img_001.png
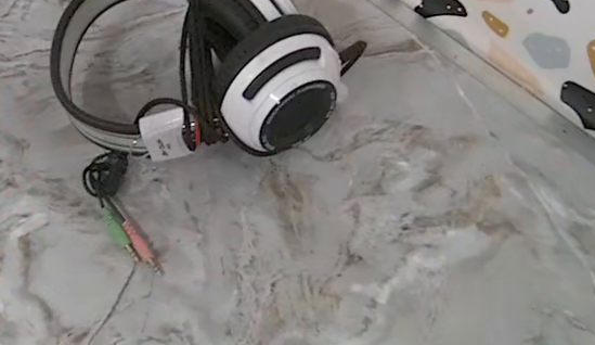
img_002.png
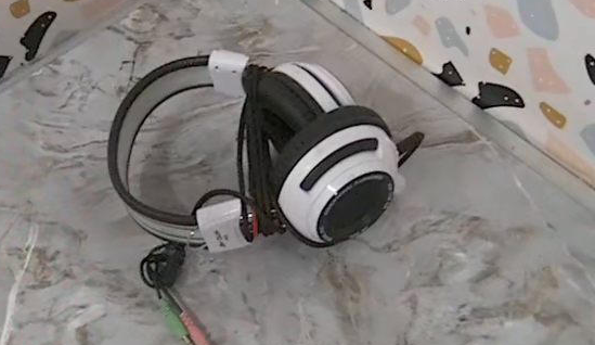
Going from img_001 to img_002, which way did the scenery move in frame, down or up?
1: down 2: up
1
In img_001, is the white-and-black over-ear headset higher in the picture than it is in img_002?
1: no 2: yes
2
